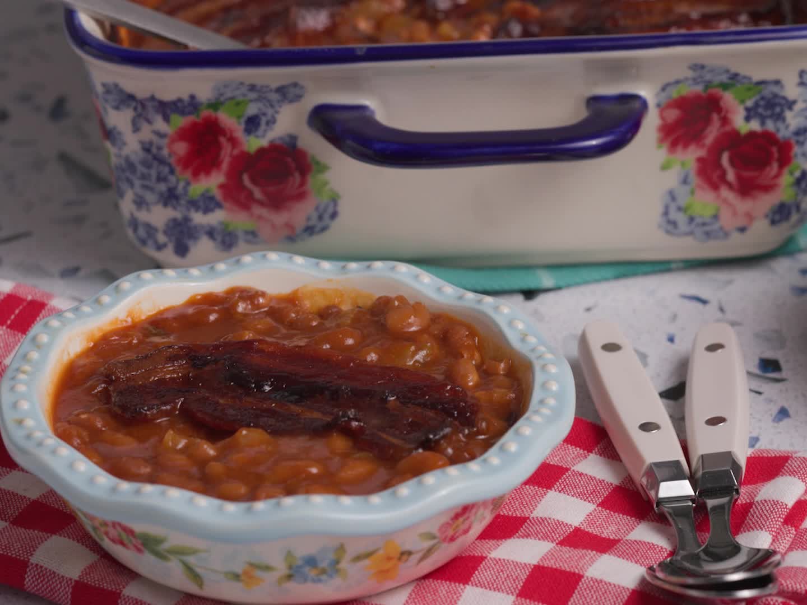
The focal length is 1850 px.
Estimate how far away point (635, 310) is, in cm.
71.7
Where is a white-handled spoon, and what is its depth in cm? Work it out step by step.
Location: (719, 467)
Opposite edges: (713, 325), (723, 583)
Size in the image = sqrt((723 - 713)^2 + (583 - 325)^2) = 258 px
Actual size ≈ 8.2 cm
Distance from the camera = focal length * actual size / size in the image = 1850 * 8.2 / 258 = 58.8 cm
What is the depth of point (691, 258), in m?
0.737
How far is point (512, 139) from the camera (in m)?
0.659
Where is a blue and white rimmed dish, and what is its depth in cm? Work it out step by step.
Location: (291, 523)
Opposite edges: (7, 446), (540, 459)
Size in the image = sqrt((540 - 7)^2 + (459 - 446)^2) = 533 px
Actual size ≈ 15.3 cm
Distance from the camera = focal length * actual size / size in the image = 1850 * 15.3 / 533 = 53.1 cm
